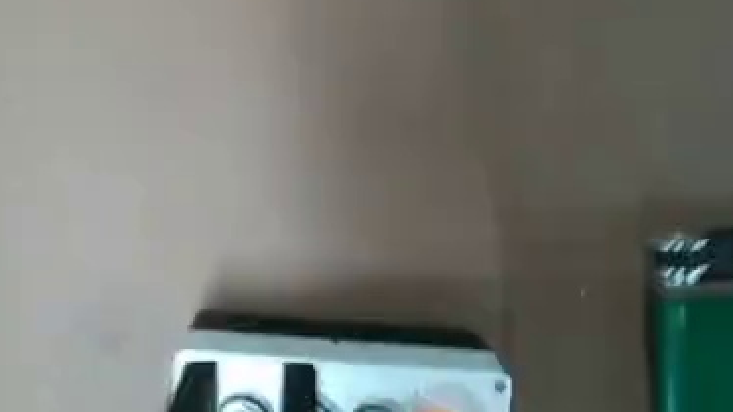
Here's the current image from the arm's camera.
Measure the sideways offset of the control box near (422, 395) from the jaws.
7.0 centimeters to the right

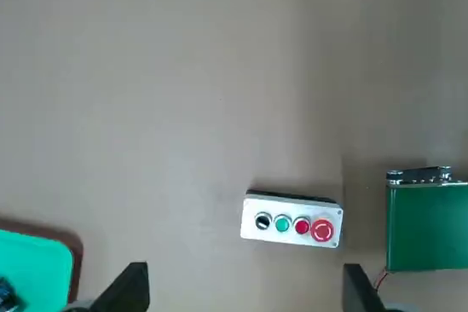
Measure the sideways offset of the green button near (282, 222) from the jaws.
3.0 centimeters to the right

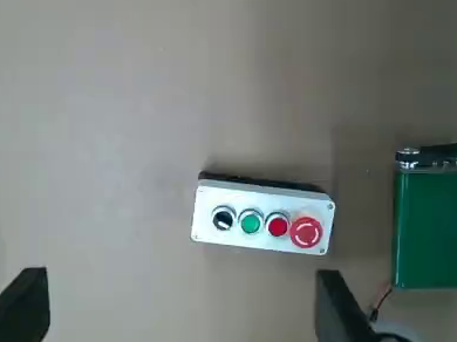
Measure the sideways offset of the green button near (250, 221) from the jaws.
5.1 centimeters to the right

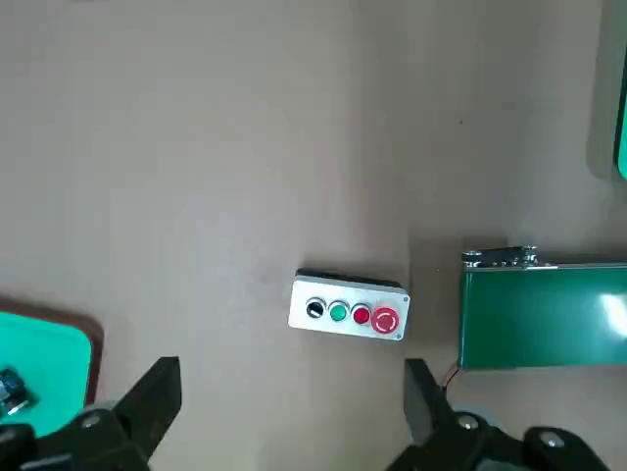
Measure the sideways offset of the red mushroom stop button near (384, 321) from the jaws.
9.9 centimeters to the right

